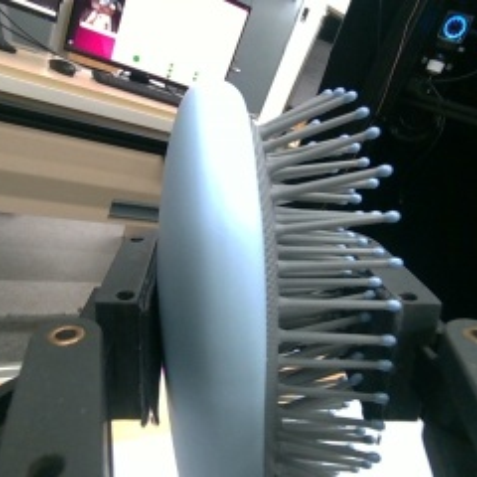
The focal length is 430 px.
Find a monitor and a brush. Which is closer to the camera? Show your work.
Monitor: at (163, 38), depth ~ 156.0 cm
Brush: at (267, 410), depth ~ 6.9 cm
Compare the depths: 6.9 < 156.0
Answer: brush
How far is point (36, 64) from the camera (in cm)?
125.8
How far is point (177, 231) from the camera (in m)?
0.076
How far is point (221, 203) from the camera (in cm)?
7.1
